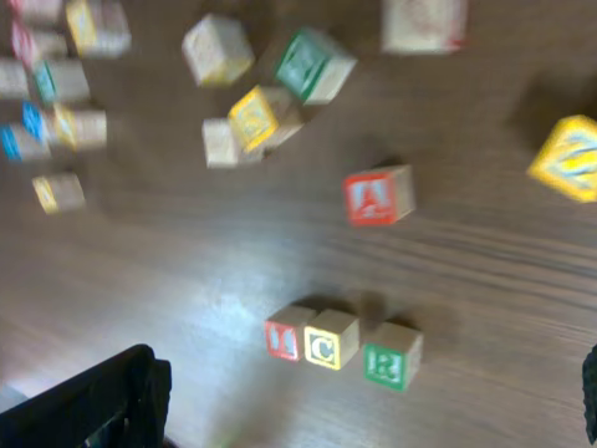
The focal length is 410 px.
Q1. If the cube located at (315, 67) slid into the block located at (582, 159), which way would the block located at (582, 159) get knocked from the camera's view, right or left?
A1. Right.

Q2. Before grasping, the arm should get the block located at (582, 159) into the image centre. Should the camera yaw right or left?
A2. Right.

